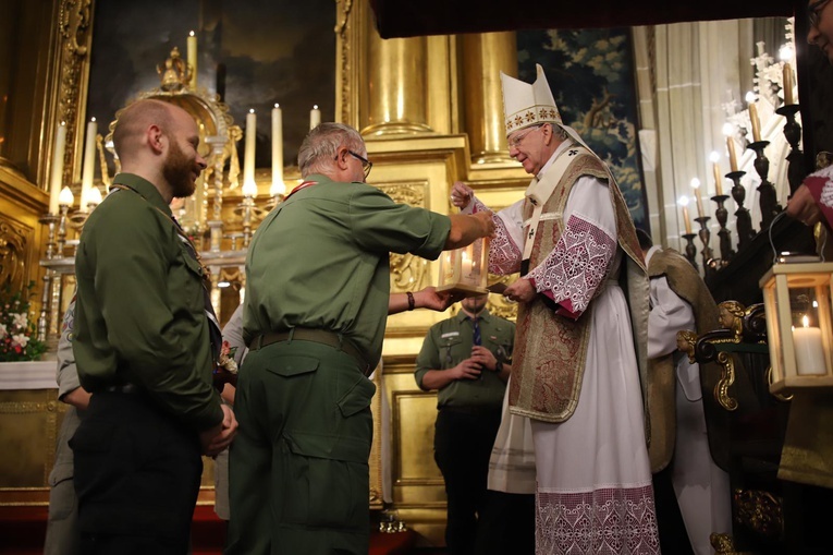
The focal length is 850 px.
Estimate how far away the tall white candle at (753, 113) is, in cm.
515.0
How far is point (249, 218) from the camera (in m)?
6.03
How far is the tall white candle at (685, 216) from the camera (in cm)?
687.9
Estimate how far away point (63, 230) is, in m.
6.02
